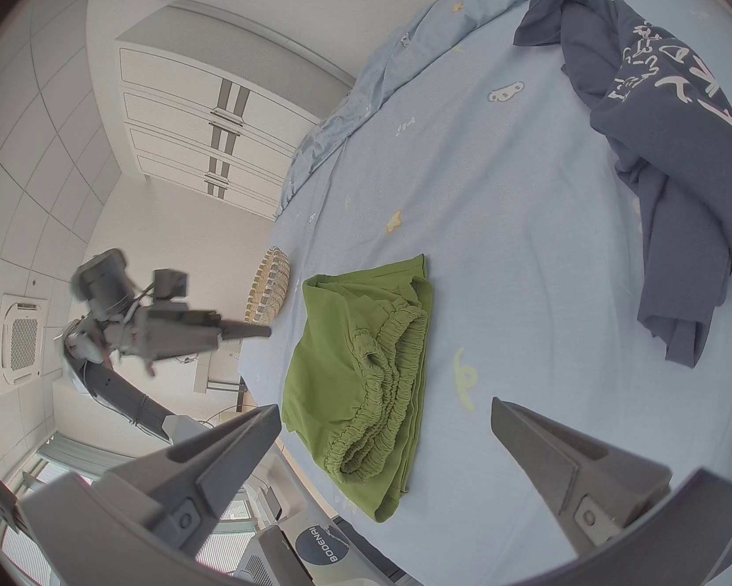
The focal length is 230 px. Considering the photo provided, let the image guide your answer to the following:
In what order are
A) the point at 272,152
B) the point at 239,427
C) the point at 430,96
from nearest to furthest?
the point at 239,427, the point at 430,96, the point at 272,152

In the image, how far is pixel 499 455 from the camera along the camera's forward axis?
0.433ft

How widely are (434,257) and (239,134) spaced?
1.78 metres

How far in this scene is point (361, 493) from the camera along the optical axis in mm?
180

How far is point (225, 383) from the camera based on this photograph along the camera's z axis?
3034 millimetres

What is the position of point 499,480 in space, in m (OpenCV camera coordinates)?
(0.099, 0.142, 0.124)

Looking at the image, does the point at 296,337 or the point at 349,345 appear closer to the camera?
the point at 349,345

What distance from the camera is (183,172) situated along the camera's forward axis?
169.5 centimetres

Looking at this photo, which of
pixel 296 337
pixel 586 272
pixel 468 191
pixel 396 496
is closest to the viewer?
pixel 586 272

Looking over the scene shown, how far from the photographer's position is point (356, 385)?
0.23 metres

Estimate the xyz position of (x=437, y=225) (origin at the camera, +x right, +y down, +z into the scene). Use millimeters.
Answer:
(83, -80, 254)

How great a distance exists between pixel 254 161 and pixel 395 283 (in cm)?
190.0

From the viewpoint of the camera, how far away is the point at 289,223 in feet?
3.20

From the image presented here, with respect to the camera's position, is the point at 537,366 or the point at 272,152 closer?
the point at 537,366

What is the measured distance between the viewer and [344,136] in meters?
0.67

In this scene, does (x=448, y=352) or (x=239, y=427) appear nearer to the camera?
(x=239, y=427)

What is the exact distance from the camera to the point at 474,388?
16.8cm

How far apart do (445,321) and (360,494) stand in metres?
0.20

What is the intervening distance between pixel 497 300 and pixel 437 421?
4.77 inches

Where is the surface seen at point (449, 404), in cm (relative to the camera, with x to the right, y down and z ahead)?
(7.3, 9.9, 18.1)

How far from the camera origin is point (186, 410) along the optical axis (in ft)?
8.53

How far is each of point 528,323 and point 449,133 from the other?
0.28m

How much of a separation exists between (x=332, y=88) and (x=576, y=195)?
1747mm
